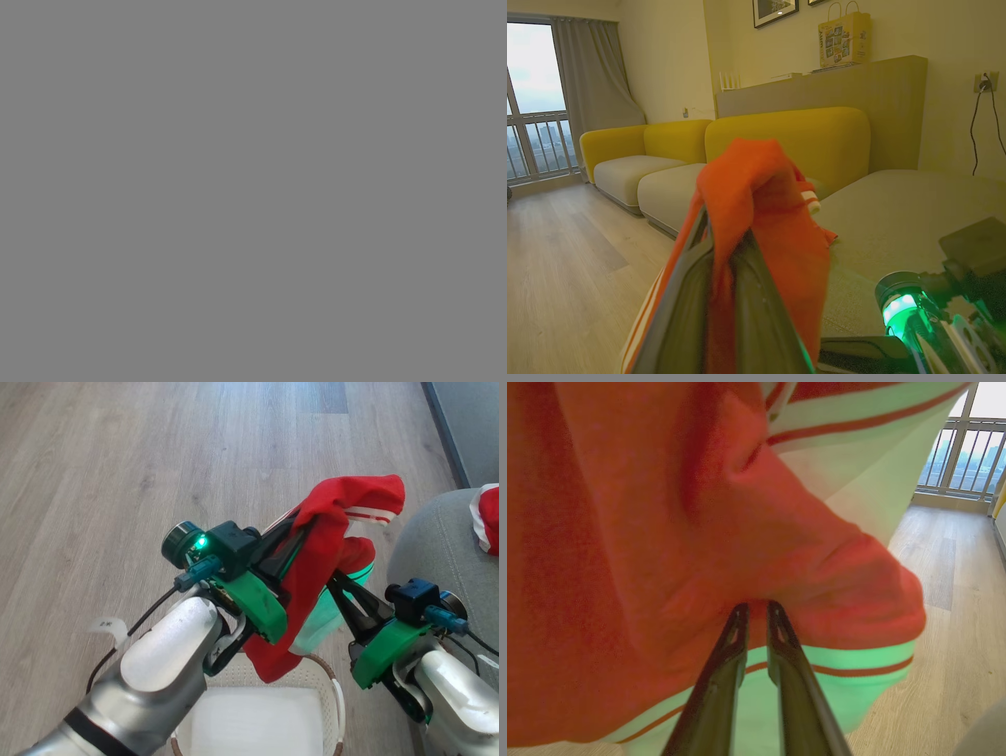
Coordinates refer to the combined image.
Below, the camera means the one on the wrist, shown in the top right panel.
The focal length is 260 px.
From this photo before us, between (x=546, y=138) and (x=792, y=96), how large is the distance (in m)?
3.206

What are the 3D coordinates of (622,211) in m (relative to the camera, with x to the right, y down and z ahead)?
(-1.119, 0.204, 2.012)

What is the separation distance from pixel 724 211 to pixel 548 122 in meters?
3.990

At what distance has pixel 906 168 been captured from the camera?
1360 millimetres

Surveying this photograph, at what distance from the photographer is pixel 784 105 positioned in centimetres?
173.7

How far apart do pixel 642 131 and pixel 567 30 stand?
1661 millimetres

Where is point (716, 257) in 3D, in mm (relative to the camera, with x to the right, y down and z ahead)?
(-13, 22, 80)

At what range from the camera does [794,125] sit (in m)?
1.397

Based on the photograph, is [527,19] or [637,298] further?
[527,19]

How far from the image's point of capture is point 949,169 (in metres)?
1.380

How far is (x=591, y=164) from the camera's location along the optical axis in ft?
8.197

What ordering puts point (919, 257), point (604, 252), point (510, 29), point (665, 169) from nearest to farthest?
point (919, 257) → point (604, 252) → point (665, 169) → point (510, 29)

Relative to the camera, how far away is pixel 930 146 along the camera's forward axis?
1408 mm

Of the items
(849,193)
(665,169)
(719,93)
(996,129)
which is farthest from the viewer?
(719,93)

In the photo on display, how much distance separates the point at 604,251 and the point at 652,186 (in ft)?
1.550

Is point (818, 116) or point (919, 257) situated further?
point (818, 116)

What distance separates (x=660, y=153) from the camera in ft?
8.389

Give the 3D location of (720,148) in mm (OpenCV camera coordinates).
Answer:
(-274, -282, 1848)

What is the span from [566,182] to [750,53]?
279.5 cm

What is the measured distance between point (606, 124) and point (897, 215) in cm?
346.5

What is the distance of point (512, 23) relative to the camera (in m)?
2.520

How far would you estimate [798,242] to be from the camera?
10.4cm

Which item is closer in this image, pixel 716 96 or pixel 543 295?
pixel 543 295
